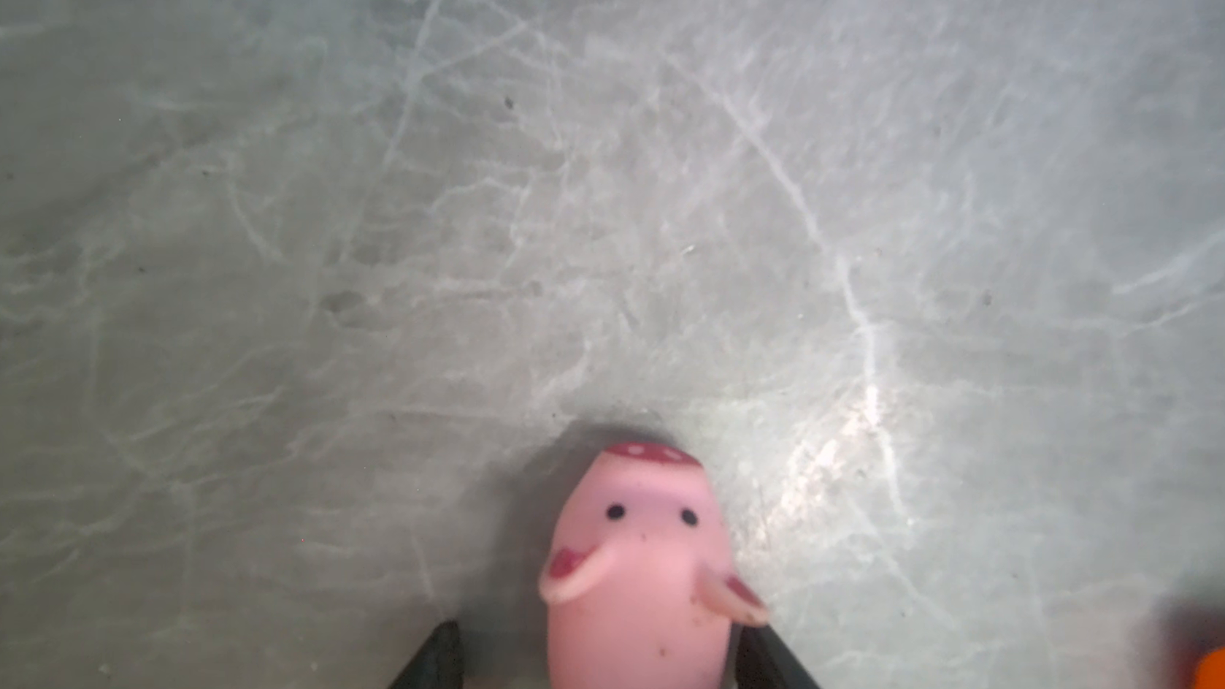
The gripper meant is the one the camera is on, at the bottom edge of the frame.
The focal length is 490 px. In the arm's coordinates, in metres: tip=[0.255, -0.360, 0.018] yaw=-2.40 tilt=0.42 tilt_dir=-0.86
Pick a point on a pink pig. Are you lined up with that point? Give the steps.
Pink pig: at (643, 591)
Where the gripper would land: (599, 652)
Offset right in the picture ≈ 0.006 m
Offset up in the picture ≈ 0.019 m
Picture right, in the arm's axes = (cos(yaw), sin(yaw)) = (cos(-2.40), sin(-2.40)) = (-0.737, -0.675)
Picture up, in the arm's axes = (-sin(yaw), cos(yaw)) = (0.675, -0.737)
Move = offset right × picture right + offset up × picture up = 0.006 × (-0.737, -0.675) + 0.019 × (0.675, -0.737) = (0.008, -0.018) m
New position = tip + move = (0.255, -0.360) + (0.008, -0.018) = (0.263, -0.378) m
Distance to move = √(0.008² + (-0.018)²) = 0.01970 m
Lined up (within 0.02 m)? 0.01970 < 0.02, so yes
